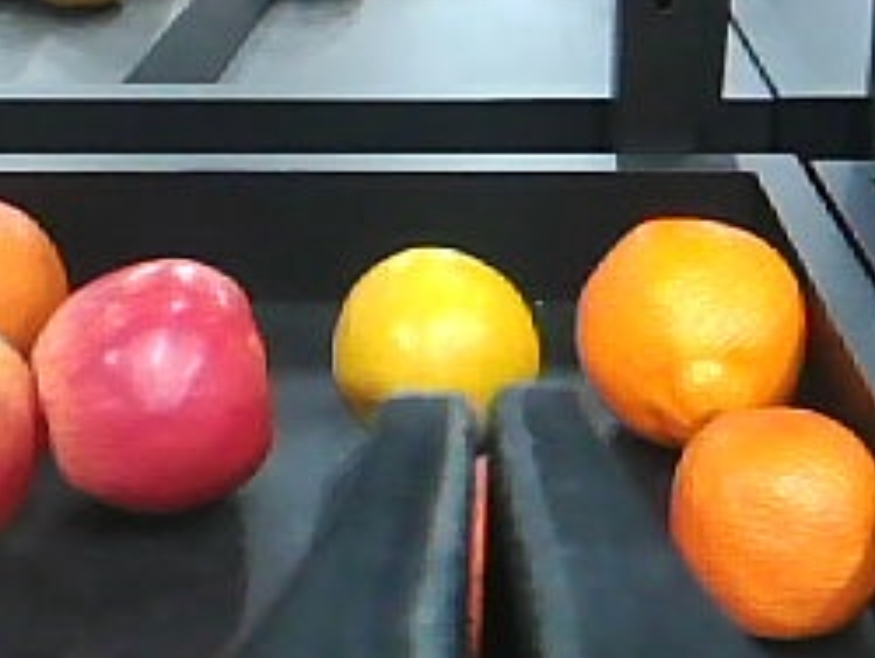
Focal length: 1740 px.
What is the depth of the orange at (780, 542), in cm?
55.7
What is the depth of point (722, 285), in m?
0.677
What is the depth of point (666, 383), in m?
0.666
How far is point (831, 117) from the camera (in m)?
0.910
